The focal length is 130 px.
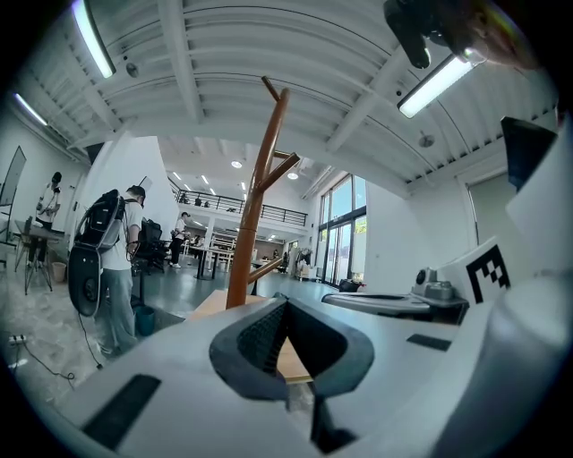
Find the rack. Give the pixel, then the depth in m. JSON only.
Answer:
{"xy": [255, 224], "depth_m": 0.227}

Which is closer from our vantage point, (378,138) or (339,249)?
(378,138)

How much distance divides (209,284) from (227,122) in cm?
305.5

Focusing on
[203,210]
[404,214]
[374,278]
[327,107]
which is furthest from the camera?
[203,210]

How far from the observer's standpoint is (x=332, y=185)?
539.5 cm

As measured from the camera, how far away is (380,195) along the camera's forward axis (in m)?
2.906

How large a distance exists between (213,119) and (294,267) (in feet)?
17.403

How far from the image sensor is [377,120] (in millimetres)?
1186

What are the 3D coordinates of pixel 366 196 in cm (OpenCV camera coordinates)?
(224.9, -96.7, 338.5)

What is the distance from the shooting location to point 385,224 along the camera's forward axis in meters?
2.769

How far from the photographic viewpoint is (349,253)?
160.98 inches

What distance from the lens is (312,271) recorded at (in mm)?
5210

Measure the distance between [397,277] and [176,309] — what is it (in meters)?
3.898

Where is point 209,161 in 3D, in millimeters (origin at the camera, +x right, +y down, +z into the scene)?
(-3654, -3353, 5591)

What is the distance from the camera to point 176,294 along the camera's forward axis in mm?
1705

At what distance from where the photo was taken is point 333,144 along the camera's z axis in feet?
5.210

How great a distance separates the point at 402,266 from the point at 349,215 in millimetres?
2374
